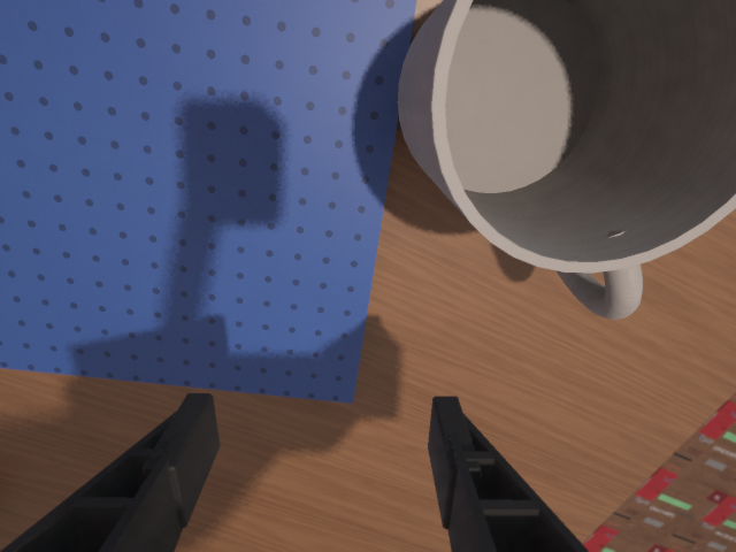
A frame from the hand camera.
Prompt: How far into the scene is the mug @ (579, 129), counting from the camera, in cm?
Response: Roughly 18 cm.

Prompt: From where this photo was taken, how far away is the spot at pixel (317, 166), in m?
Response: I'd estimate 0.18 m.

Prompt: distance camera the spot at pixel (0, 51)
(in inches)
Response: Somewhere near 6 in.

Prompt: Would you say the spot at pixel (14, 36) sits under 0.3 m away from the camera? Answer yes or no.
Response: yes

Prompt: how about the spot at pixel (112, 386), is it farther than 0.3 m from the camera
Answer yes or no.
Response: no

